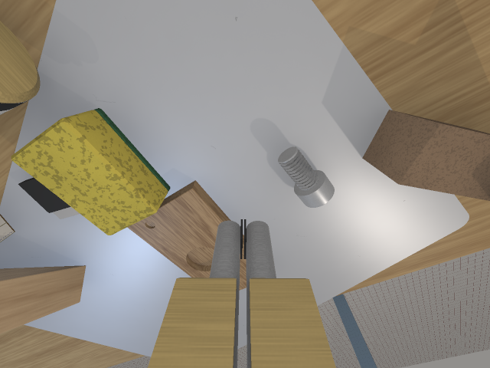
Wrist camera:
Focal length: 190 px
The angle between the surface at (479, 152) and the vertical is 90°.
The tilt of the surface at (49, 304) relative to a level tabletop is 90°.
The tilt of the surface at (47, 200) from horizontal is 0°.
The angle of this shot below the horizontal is 59°.
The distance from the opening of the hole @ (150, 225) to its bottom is 0.3 cm.
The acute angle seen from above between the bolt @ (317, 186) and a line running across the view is 50°.
